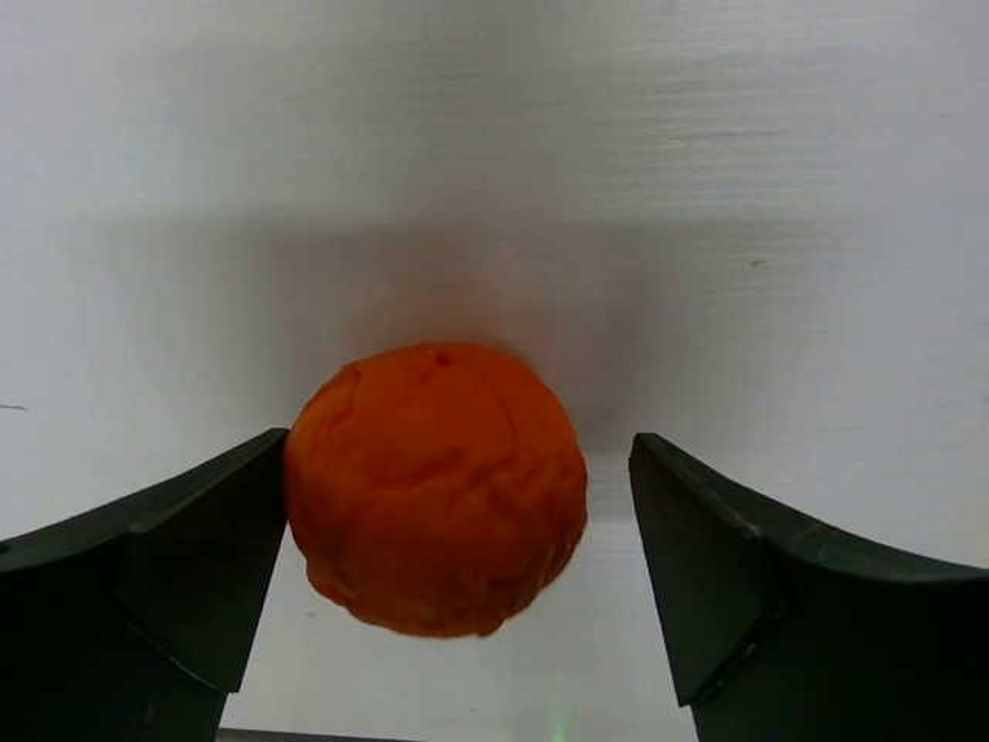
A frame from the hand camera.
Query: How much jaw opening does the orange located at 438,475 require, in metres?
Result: 0.065 metres.
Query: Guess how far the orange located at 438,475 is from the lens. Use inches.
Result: 4.7 inches.
